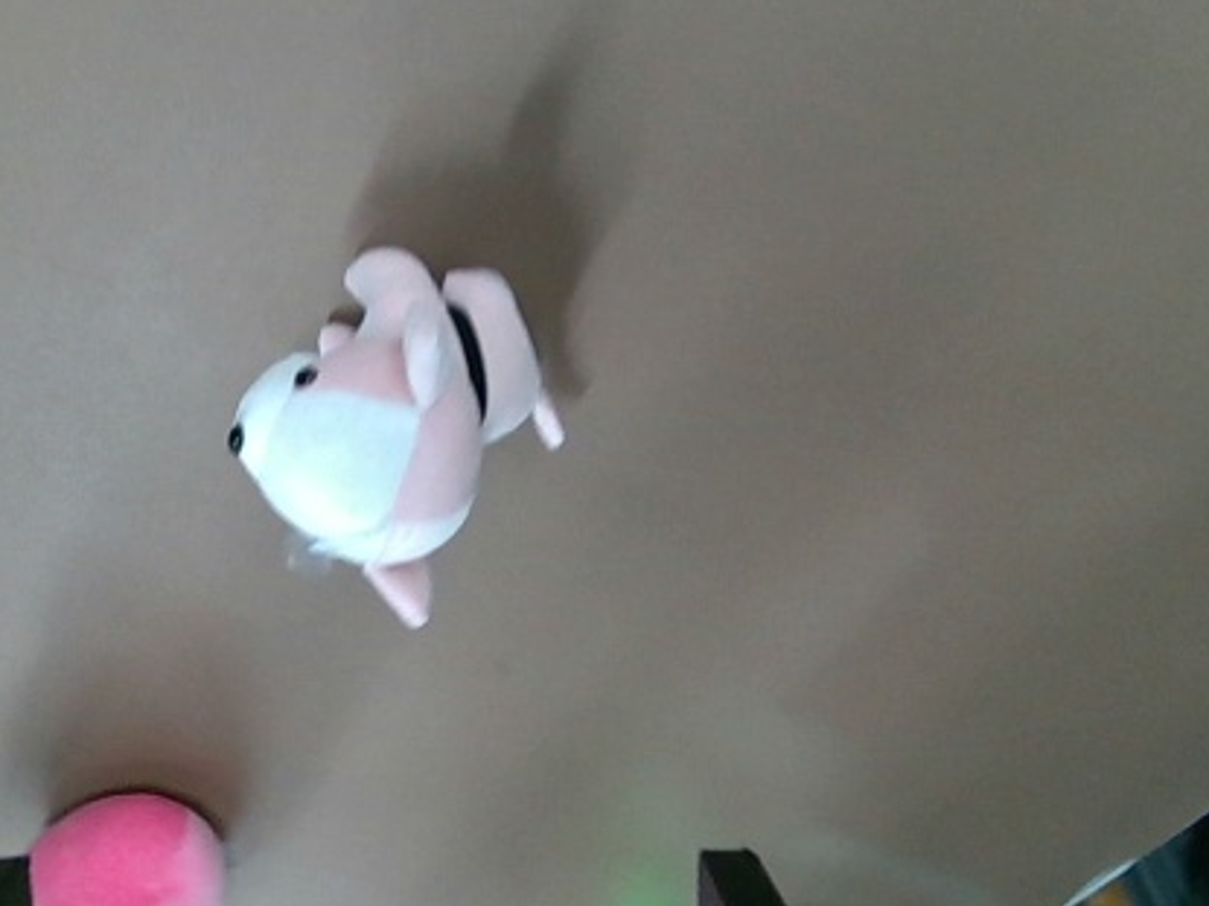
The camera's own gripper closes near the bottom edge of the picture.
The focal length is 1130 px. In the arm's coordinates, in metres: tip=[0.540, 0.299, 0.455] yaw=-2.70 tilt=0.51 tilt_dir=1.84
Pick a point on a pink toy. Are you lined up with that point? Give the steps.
Pink toy: pixel (359, 438)
Spot straight below the gripper: (495, 34)
Gap right in the picture ≈ -0.050 m
Gap up in the picture ≈ -0.131 m
Picture right, in the arm's axes = (cos(yaw), sin(yaw)) = (cos(-2.70), sin(-2.70)) = (-0.904, -0.427)
Picture up, in the arm's axes = (-sin(yaw), cos(yaw)) = (0.427, -0.904)
Move = gap right × picture right + gap up × picture up = -0.050 × (-0.904, -0.427) + (-0.131) × (0.427, -0.904) = (-0.011, 0.140) m
Target = tip + move = (0.540, 0.299) + (-0.011, 0.140) = (0.529, 0.439) m
Length of the move = √((-0.011)² + 0.140²) = 0.140 m
Lined up (within 0.02 m)? 0.140 ≥ 0.02, so no
